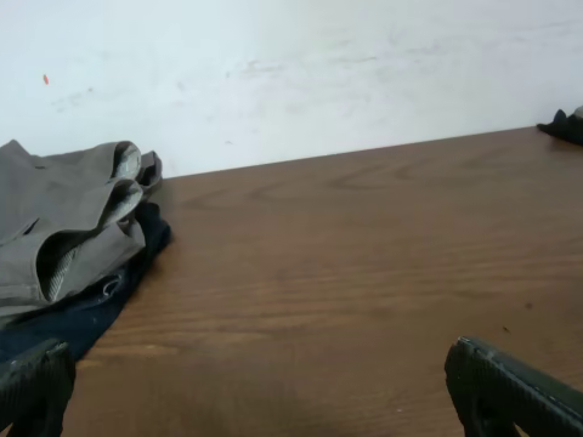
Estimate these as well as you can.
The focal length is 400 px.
<question>Tell me how far into the scene the point at (106, 203) sits, measured from the camera. Measure in cm. Reply in plain English.</question>
<answer>Along the camera's viewing axis, the point at (106, 203) is 34.4 centimetres out.</answer>
<question>I want to know how far the point at (424, 302) is from the point at (502, 278). Measure in cm. Reply in plain English.</question>
<answer>The point at (502, 278) lies at a distance from the point at (424, 302) of about 8.1 centimetres.</answer>
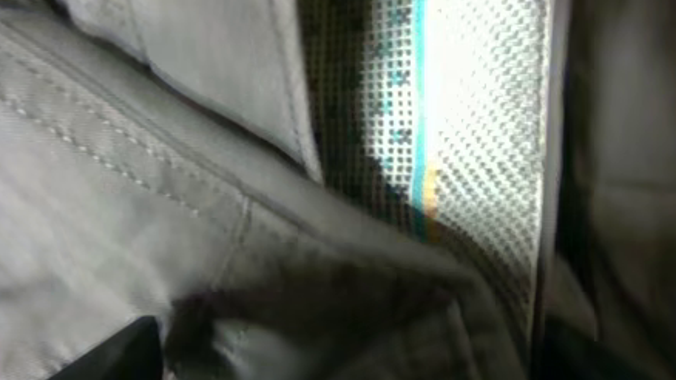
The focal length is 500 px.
<question>Tell me how far into the scene the point at (422, 71) sits, measured from the camera. Measure in cm. Reply in plain English.</question>
<answer>Along the camera's viewing axis, the point at (422, 71) is 7.9 centimetres out.</answer>
<question>I want to know how far the point at (422, 71) is from the point at (593, 82). Measure in cm. Reply in plain English.</question>
<answer>The point at (593, 82) lies at a distance from the point at (422, 71) of about 4.9 centimetres.</answer>
